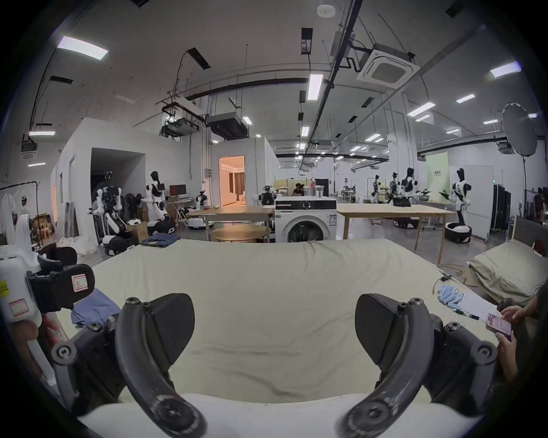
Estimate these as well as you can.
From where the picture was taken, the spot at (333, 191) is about 762 cm away.
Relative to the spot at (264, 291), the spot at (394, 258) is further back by 16 cm.
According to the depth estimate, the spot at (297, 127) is 772 cm from the camera.
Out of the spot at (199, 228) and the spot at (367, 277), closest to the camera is the spot at (367, 277).
